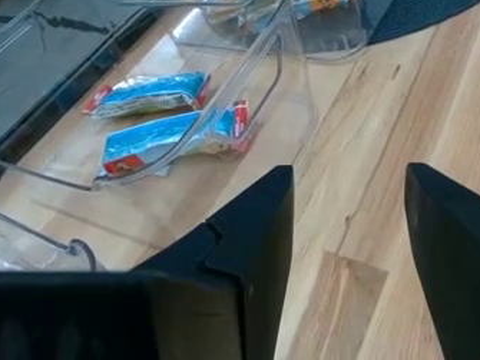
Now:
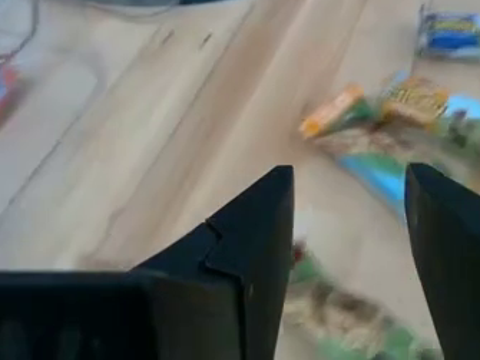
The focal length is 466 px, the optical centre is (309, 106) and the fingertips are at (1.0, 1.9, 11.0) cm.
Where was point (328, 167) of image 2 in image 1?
out of view
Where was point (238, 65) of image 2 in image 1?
[430, 89]
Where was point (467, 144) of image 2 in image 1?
out of view
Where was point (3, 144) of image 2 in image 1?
[248, 168]
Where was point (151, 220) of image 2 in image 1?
[378, 221]
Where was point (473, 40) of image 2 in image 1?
out of view
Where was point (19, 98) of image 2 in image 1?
[256, 132]
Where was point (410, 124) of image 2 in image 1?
out of view
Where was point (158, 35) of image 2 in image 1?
[354, 72]
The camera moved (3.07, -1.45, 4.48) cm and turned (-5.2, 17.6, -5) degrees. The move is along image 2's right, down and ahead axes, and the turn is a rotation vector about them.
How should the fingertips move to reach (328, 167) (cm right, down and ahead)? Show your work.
Same point in image 1: out of view, so can't triangulate
Estimated depth: about 25.5 cm
Right of the camera = (x - centre x) * depth / focal length = (328 - 309) * 25.5 / 466 = 1.0 cm
Down from the camera = (y - centre y) * depth / focal length = (167 - 106) * 25.5 / 466 = 3.3 cm
Offset = (right, down, depth) - fingertips = (1.0, 3.3, 25.5) - (1.0, 1.9, 11.0) = (0.0, 1.4, 14.5) cm
Is that point where the fingertips would close? no
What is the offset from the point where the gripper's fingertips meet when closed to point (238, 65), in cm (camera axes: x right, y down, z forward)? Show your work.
Same point in image 1: (430, 89)
Lens distortion: small
Without the rotation = (430, 89) rotated by (5.2, -17.6, 5) degrees = (287, 52)
Disparity in x = 287 - 238 = 49 px
Pixels from centre = 287 - 309 = -22 px
Depth = (focal length * move right - pixels from centre * move ahead) / disparity = (466 * 3.07 - (-22) * 4.48) / 49 = (1430.62 - (-98.56)) / 49 = 1529.18 / 49 = 31.2 cm
Right of the camera = (x - centre x) * depth / focal length = (238 - 309) * 31.2 / 466 = -4.8 cm
Down from the camera = (y - centre y) * depth / focal length = (65 - 106) * 31.2 / 466 = -2.7 cm
Offset = (right, down, depth) - fingertips = (-4.8, -2.7, 31.2) - (1.0, 1.9, 11.0) = (-5.8, -4.6, 20.2) cm
Is that point where the fingertips would close? no
